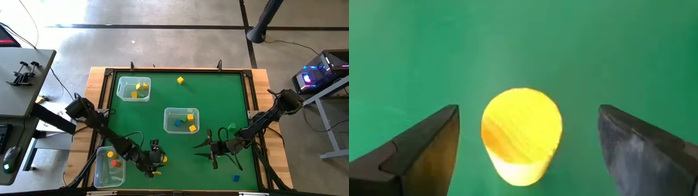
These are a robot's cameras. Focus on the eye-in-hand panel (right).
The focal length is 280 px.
Q: Tell the distance of the fingers tips to the yellow cylinder block @ [521, 134]. Measure in mm. A rough figure will do. Write numbers in words.
A: fifteen millimetres
